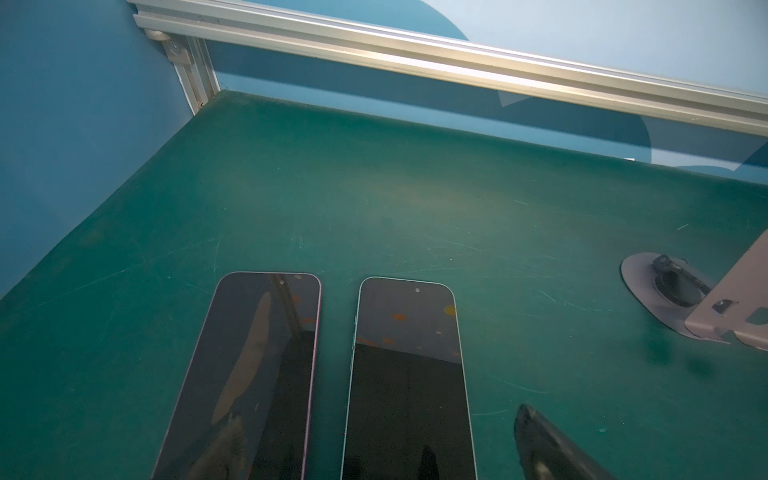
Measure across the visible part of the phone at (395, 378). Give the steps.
Actual size ≈ 7.2 cm
Edge pixels: (350, 378), (464, 378)
Size in the image = 464 - 350 = 114 px
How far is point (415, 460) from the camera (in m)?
0.144
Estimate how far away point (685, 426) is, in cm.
17.4
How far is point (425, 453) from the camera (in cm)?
14.6
